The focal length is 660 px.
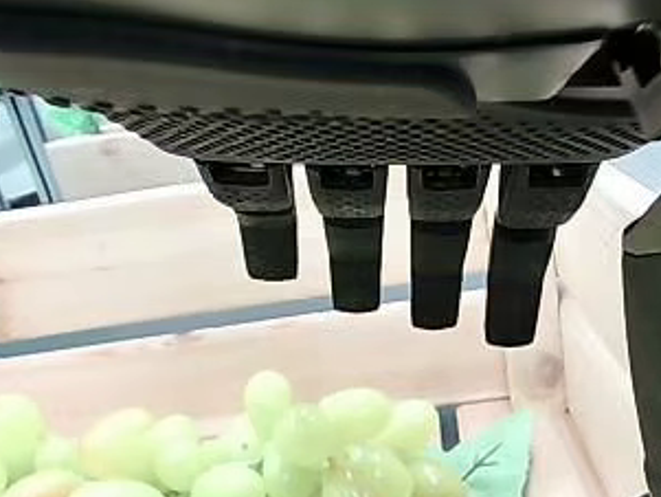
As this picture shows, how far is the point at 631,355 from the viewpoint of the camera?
0.282 ft

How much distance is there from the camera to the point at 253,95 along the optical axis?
69 mm

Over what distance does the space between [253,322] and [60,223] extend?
0.338 feet

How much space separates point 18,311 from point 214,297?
0.329 feet

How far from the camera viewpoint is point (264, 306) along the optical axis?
13.51 inches

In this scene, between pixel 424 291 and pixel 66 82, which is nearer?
pixel 66 82

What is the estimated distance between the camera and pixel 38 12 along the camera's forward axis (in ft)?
0.20

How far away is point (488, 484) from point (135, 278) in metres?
0.20

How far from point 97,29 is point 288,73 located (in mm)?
16

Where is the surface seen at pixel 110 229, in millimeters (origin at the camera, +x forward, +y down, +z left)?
(341, -8, 106)

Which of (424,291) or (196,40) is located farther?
(424,291)

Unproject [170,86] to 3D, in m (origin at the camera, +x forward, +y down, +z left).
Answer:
(0.068, -0.015, 0.015)

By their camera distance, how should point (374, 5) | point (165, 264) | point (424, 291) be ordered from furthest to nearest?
point (165, 264), point (424, 291), point (374, 5)

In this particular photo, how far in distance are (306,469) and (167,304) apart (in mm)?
161

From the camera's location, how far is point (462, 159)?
9.2 cm

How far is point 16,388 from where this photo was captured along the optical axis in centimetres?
36.0

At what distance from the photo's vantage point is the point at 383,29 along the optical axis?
59 mm

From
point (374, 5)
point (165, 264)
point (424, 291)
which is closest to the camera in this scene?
point (374, 5)

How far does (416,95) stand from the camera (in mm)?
65

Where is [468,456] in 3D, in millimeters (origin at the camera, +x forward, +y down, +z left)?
(265, 86, -58)

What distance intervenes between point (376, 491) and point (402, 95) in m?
0.17

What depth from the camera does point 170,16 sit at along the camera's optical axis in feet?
0.20

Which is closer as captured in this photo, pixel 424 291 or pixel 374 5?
pixel 374 5
